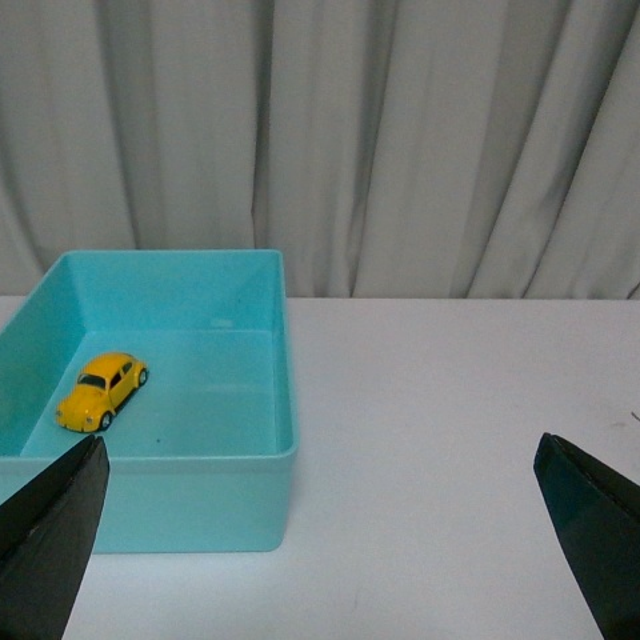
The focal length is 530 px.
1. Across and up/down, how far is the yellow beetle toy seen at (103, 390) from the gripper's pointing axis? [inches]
5.8 left / 8.1 down
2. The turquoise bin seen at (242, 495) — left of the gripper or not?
yep
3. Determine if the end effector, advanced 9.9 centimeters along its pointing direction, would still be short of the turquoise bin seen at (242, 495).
yep
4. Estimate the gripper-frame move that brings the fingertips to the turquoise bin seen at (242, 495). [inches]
0.9 left / 7.3 down / 6.2 forward
